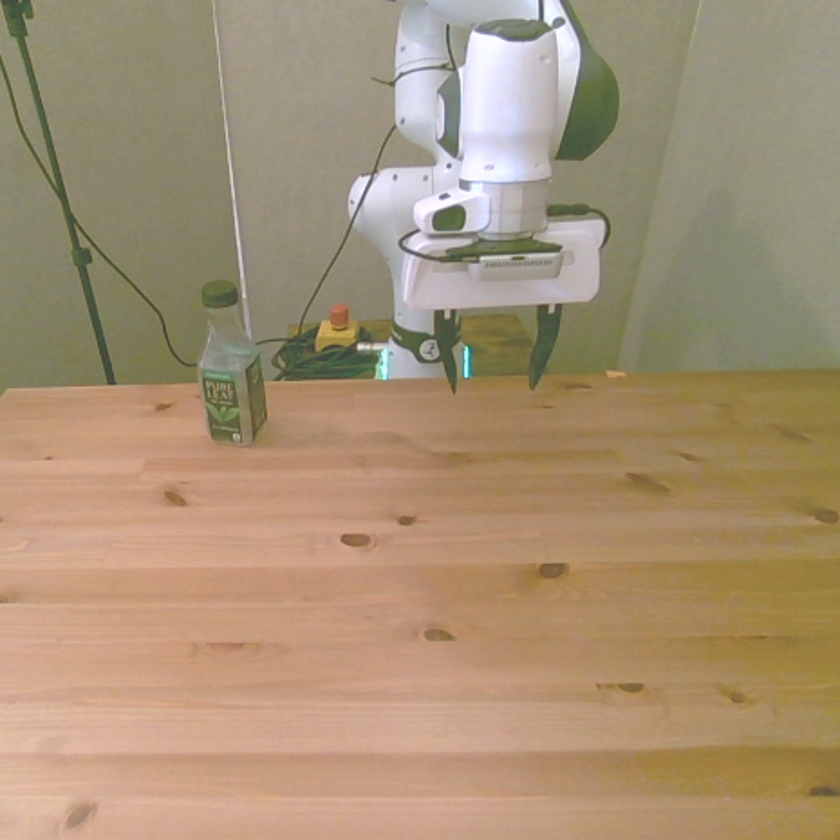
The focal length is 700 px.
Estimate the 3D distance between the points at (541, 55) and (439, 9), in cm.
28.1
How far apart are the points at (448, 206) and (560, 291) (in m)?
0.146
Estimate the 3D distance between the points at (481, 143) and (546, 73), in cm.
7.4
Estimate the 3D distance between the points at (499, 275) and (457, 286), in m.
0.042
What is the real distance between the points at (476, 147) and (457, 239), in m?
0.082
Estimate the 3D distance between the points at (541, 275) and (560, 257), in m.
0.025
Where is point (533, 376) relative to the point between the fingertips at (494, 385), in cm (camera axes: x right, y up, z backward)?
3.9, 0.9, 1.4
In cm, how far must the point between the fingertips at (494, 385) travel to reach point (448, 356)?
6.7
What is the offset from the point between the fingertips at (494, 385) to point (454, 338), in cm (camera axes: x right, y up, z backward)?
-5.0, 4.7, 3.6
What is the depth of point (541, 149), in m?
0.623
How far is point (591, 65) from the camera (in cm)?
67.5
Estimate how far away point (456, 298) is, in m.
0.703
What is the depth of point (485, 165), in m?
0.633
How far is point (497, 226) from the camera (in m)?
0.647
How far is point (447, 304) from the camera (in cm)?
70.5
